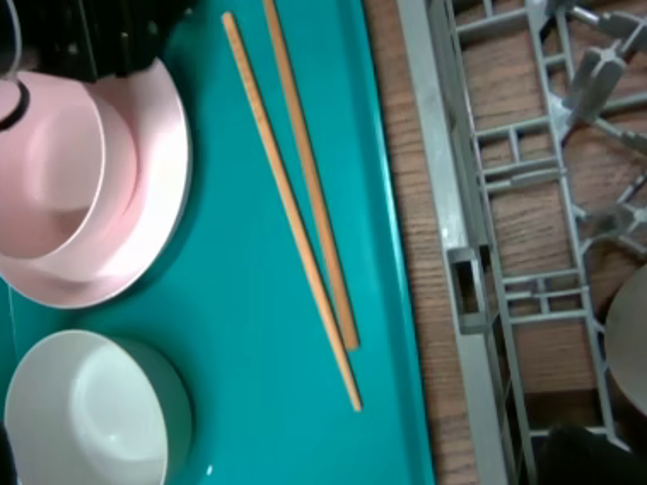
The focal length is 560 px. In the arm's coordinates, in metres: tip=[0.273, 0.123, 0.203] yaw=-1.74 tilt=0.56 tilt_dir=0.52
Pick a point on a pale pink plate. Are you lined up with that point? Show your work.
Pale pink plate: pixel (144, 96)
Spot straight below the gripper: (424, 313)
Gap right in the image ≈ -0.163 m
Gap up in the image ≈ 0.124 m
Image right, in the arm's axes = (cos(yaw), sin(yaw)) = (cos(-1.74), sin(-1.74)) = (-0.168, -0.986)
Image up, in the arm's axes = (-sin(yaw), cos(yaw)) = (0.986, -0.168)
Move = gap right × image right + gap up × image up = -0.163 × (-0.168, -0.986) + 0.124 × (0.986, -0.168) = (0.150, 0.140) m
New position = tip + move = (0.273, 0.123) + (0.150, 0.140) = (0.423, 0.263) m
Distance to move = √(0.150² + 0.140²) = 0.205 m
Lined up (within 0.02 m)? 0.205 ≥ 0.02, so no
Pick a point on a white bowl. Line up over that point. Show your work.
White bowl: pixel (98, 409)
Spot straight below the gripper: (424, 313)
Gap right in the image ≈ -0.208 m
Gap up in the image ≈ -0.075 m
Image right, in the arm's axes = (cos(yaw), sin(yaw)) = (cos(-1.74), sin(-1.74)) = (-0.168, -0.986)
Image up, in the arm's axes = (-sin(yaw), cos(yaw)) = (0.986, -0.168)
Move = gap right × image right + gap up × image up = -0.208 × (-0.168, -0.986) + (-0.075) × (0.986, -0.168) = (-0.039, 0.218) m
New position = tip + move = (0.273, 0.123) + (-0.039, 0.218) = (0.234, 0.341) m
Distance to move = √((-0.039)² + 0.218²) = 0.221 m
Lined up to begin with (within 0.02 m)? 0.221 ≥ 0.02, so no
